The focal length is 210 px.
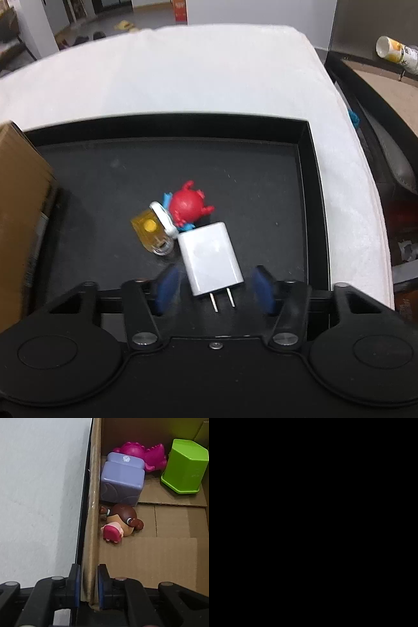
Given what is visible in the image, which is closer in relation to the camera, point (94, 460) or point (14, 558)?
point (94, 460)

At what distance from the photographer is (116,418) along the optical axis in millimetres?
202

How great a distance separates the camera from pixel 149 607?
0.075 metres

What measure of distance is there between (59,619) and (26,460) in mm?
200

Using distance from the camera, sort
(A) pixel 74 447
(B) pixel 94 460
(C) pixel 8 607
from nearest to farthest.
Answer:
(C) pixel 8 607, (B) pixel 94 460, (A) pixel 74 447

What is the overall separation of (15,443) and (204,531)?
0.279 metres

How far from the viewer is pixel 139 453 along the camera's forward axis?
0.728 ft

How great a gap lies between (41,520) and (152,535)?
12.2cm

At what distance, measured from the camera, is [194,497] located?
0.241m

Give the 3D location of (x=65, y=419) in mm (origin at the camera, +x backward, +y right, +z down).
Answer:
(-298, -58, -160)

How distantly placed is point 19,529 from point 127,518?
4.68 inches

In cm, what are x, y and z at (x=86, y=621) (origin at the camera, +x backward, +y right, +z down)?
(-19.0, -1.7, 9.6)

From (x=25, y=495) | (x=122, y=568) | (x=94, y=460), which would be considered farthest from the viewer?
(x=25, y=495)

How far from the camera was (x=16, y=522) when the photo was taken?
226mm

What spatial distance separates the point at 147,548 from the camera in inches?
8.37

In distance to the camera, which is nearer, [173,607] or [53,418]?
[173,607]

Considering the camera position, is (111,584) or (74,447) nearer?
(111,584)

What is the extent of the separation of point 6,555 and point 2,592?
14.4 cm

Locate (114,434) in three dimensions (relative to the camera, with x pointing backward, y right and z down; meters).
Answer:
(-0.220, 0.012, -0.097)

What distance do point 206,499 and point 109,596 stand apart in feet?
0.658

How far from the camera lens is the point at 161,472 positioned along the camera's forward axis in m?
0.252

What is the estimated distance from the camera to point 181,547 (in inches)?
8.44

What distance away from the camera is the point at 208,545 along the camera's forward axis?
0.711 feet
